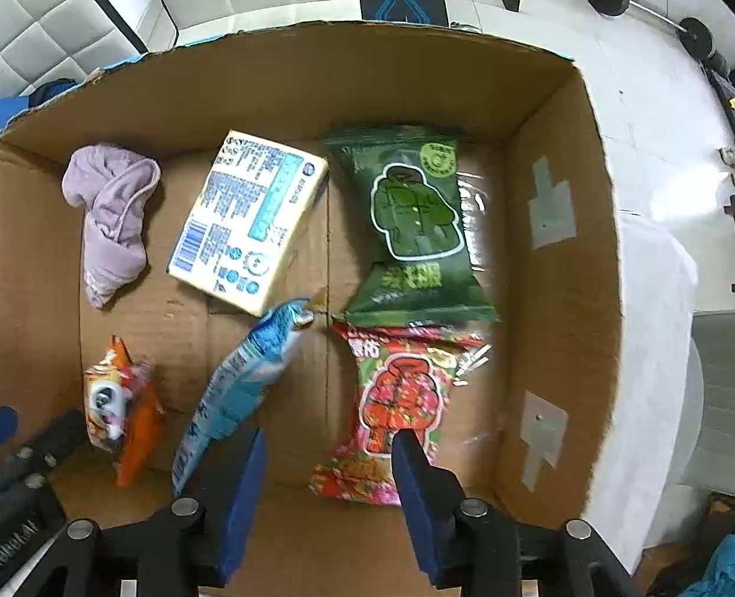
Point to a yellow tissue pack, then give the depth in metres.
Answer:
(247,222), 0.223 metres

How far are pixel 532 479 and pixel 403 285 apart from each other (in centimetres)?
16.3

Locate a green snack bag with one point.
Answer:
(413, 228)

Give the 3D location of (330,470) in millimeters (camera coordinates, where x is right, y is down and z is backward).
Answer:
(-26, 128, -249)

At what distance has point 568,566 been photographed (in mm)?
53

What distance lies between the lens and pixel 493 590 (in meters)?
0.05

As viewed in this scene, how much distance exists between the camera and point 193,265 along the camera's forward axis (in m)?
0.22

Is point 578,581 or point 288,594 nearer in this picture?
point 578,581

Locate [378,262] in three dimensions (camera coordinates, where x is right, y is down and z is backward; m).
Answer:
(0.008, -0.025, -0.250)

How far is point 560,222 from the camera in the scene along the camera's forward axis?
203mm

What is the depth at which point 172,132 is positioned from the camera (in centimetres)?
23.1

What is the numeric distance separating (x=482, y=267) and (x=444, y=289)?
65 millimetres

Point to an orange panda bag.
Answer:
(123, 404)

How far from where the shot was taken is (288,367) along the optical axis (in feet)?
0.85

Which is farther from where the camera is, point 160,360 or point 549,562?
point 160,360

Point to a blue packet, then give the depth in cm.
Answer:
[235,392], 22.8 cm

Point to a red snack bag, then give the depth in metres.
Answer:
[401,404], 0.248 metres

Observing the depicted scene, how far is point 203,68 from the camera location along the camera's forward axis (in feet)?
0.56

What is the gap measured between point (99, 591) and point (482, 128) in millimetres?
315

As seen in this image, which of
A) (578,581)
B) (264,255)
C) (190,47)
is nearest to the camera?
(578,581)

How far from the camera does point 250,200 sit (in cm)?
22.5

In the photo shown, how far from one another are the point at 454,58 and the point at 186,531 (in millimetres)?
238

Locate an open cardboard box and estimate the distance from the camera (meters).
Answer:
[560, 275], 0.207 meters
